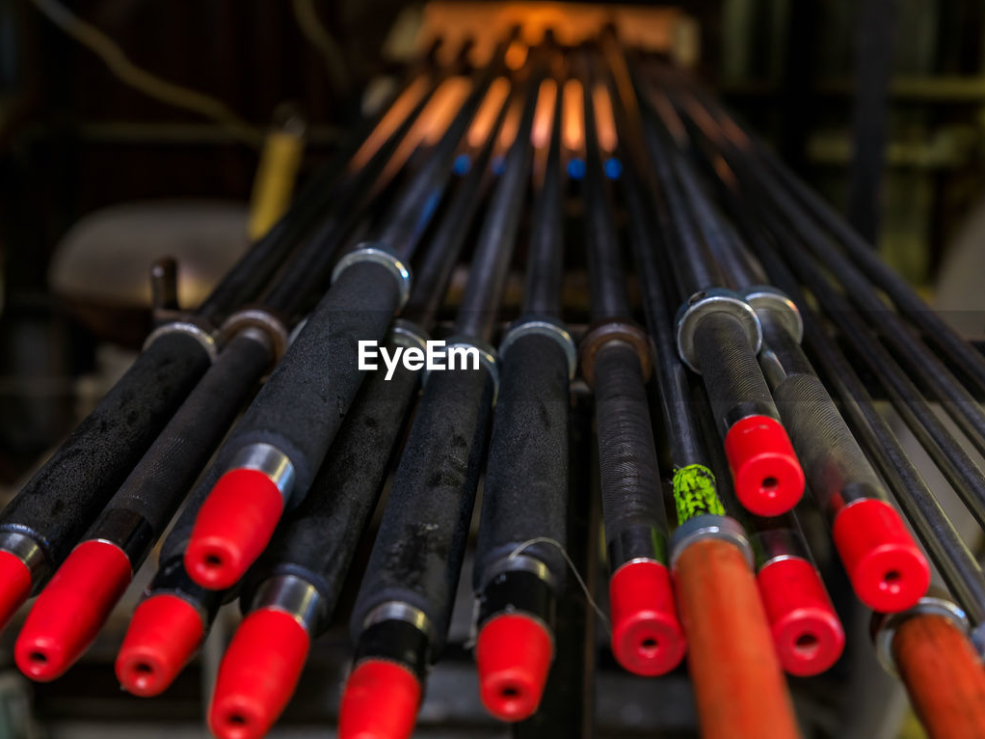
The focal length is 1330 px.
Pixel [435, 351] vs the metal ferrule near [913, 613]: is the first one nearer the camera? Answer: no
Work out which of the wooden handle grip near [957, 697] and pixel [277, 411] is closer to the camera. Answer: It's the wooden handle grip near [957, 697].
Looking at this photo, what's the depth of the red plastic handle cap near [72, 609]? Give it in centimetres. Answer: It's 51.8 cm away.
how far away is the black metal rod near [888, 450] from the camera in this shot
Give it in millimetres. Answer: It's roughly 627 mm from the lens.
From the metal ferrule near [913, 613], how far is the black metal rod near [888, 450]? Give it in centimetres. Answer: Around 11.4 cm, point to point.
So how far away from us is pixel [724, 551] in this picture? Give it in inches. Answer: About 20.1 in.
